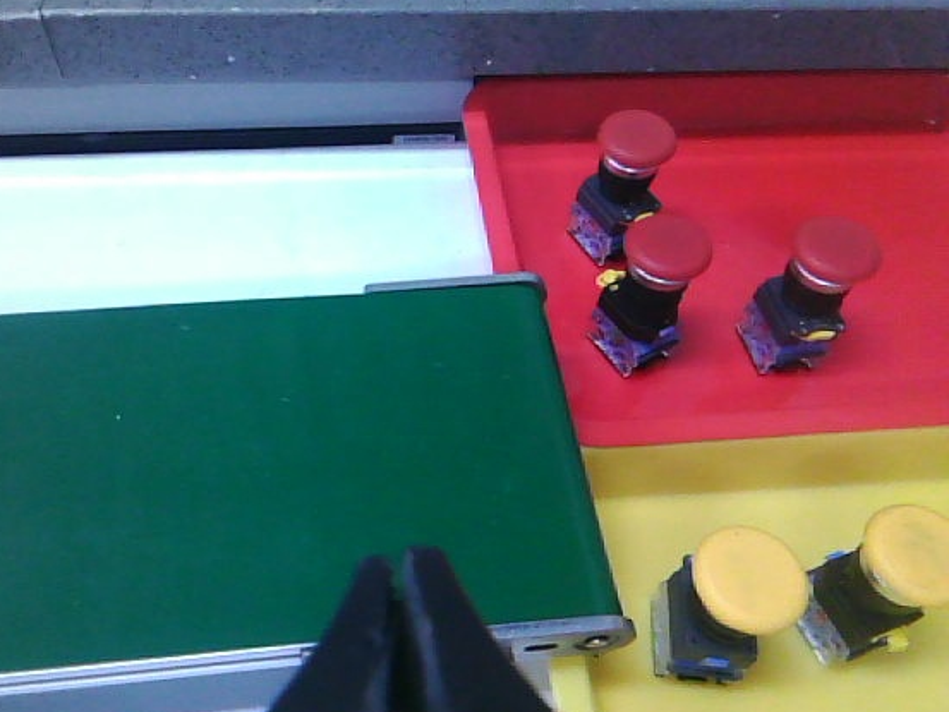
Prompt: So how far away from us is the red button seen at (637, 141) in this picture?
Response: 409 mm

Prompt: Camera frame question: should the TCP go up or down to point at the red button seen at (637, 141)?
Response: up

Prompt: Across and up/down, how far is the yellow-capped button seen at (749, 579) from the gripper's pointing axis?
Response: 115 mm to the right / 89 mm down

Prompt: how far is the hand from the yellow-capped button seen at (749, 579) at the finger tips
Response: 207 mm

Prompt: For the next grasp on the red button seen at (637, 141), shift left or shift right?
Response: right

